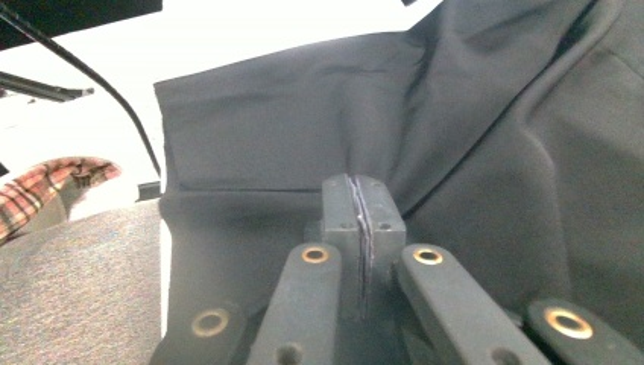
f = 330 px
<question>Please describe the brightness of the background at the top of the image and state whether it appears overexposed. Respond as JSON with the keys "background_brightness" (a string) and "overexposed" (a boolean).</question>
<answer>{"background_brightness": "very bright", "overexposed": true}</answer>
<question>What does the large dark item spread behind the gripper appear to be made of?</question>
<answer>It appears to be made of woven fabric.</answer>
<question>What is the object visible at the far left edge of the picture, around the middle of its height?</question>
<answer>It is a piece of red plaid fabric, which appears to be part of a garment.</answer>
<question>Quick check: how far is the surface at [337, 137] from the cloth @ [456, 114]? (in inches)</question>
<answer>2.3</answer>
